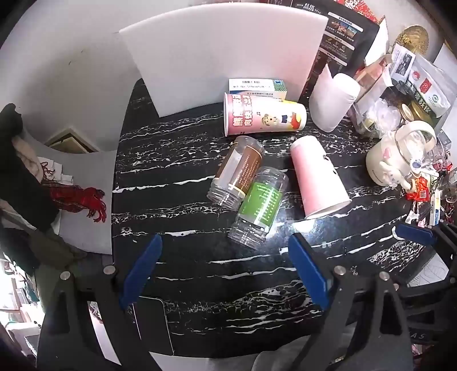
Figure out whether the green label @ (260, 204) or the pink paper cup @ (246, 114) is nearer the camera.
the green label
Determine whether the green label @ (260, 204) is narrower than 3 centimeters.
no
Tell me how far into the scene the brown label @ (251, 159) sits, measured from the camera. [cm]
28.4 centimeters
